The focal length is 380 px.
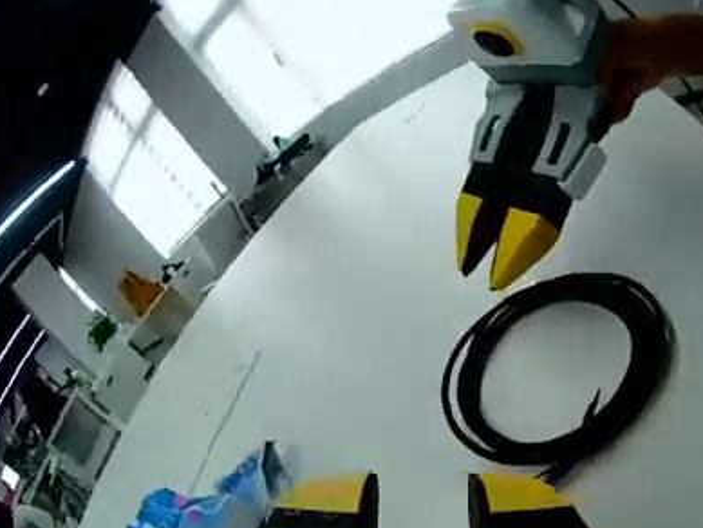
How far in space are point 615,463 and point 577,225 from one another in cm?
19.9

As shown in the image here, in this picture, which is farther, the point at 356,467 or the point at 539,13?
the point at 356,467

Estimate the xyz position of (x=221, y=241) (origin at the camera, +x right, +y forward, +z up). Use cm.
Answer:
(-94.0, 263.8, 17.1)

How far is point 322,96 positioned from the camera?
2.50 metres

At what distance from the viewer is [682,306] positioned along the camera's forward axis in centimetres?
15.3

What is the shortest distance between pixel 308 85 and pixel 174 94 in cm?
138.1

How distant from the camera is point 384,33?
2039 millimetres

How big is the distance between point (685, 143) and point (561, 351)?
0.25 meters

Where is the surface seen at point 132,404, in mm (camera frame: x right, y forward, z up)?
(-1908, 2693, -1088)

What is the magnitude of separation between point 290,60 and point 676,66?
2670mm

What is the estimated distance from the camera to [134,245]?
464.1 centimetres

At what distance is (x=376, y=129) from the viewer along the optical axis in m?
1.37

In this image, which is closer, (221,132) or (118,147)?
(221,132)

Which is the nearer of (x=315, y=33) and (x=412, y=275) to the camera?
(x=412, y=275)

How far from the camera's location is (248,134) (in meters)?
2.91

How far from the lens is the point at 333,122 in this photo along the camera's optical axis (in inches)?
99.72

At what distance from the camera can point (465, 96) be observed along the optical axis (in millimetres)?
900
